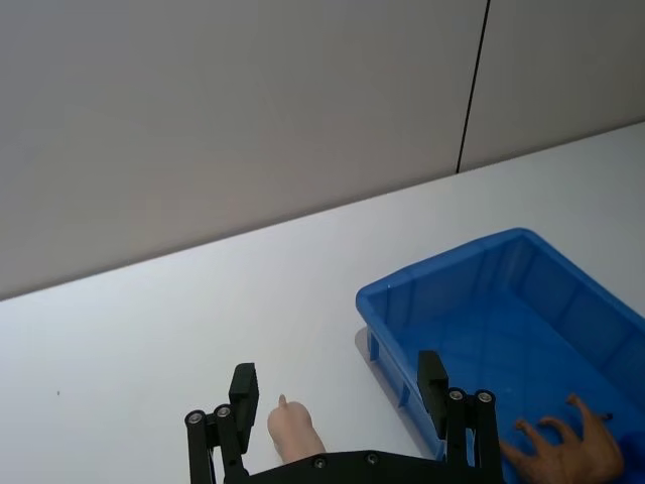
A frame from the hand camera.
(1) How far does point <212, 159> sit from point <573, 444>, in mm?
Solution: Approximately 383 mm
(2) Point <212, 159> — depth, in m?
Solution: Approximately 0.404 m
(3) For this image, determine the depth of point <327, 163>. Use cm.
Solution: Approximately 46.2 cm
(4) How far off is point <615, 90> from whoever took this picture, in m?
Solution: Approximately 0.564 m
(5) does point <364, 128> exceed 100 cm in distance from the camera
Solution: No
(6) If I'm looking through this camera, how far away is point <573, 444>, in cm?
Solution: Approximately 26.7 cm
